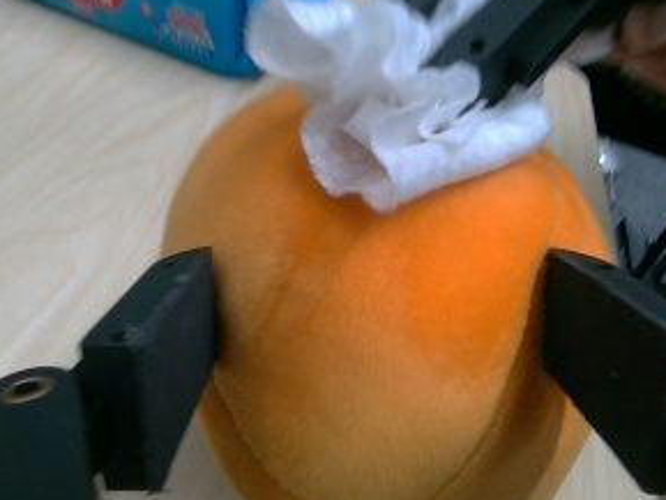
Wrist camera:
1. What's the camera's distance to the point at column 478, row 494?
~3.2 in
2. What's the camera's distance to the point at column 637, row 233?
~54.2 in
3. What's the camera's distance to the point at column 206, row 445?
~6.2 in
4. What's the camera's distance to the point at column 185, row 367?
~3.0 in
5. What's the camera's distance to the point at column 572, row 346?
~3.2 in
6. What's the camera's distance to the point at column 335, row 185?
~3.4 in
